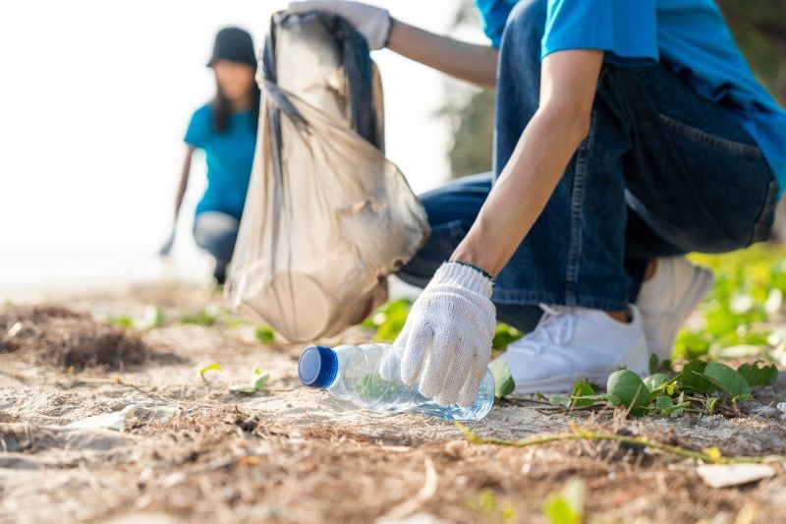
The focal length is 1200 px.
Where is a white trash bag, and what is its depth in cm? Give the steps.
Pixel: (319, 186)
Edge pixels: (316, 336), (325, 15)
Size in pixels = √((325 - 316)² + (336 - 15)²) = 321 px
Real size ≈ 46.1 cm
Depth = focal length × real size / size in pixels = 1200 × 46.1 / 321 = 172.3 cm
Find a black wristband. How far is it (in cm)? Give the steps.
Pixel: (475, 268)
Edge pixels: (447, 261), (493, 277)
Size in pixels = √((493 - 447)² + (277 - 261)²) = 49 px
Real size ≈ 5.5 cm
Depth = focal length × real size / size in pixels = 1200 × 5.5 / 49 = 134.7 cm
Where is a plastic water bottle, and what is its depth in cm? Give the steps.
Pixel: (380, 381)
Edge pixels: (300, 360), (488, 409)
Size in pixels = √((488 - 300)² + (409 - 360)²) = 194 px
Real size ≈ 23.5 cm
Depth = focal length × real size / size in pixels = 1200 × 23.5 / 194 = 145.4 cm
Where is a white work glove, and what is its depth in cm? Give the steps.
Pixel: (449, 335)
Edge pixels: (437, 402), (463, 264)
Size in pixels = √((463 - 437)² + (402 - 264)²) = 140 px
Real size ≈ 15.4 cm
Depth = focal length × real size / size in pixels = 1200 × 15.4 / 140 = 132.0 cm
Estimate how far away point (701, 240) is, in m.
1.735
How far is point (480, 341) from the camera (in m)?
1.332
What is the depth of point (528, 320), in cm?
169.4
